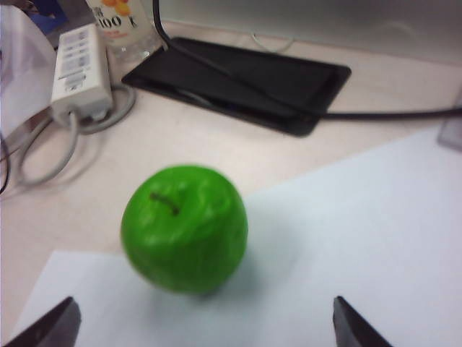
Holding the apple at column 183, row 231 in place, would the gripper need a rightward shift to come in line with it? No
Picture-wise, does getting the apple to the white power strip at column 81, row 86 require moving it down or up? Up
fingertips past the white power strip after moving the gripper 500 millimetres forward? Yes
